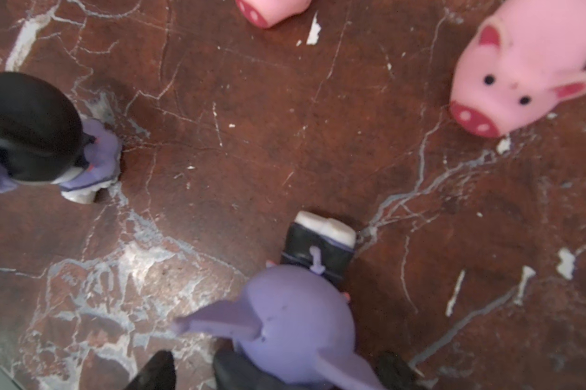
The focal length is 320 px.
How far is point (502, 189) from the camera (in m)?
0.110
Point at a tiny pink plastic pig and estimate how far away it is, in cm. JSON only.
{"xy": [529, 52], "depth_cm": 9.0}
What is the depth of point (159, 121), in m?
0.136
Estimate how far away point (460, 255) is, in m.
0.109
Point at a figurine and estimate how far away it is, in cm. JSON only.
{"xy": [17, 137], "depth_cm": 9.5}
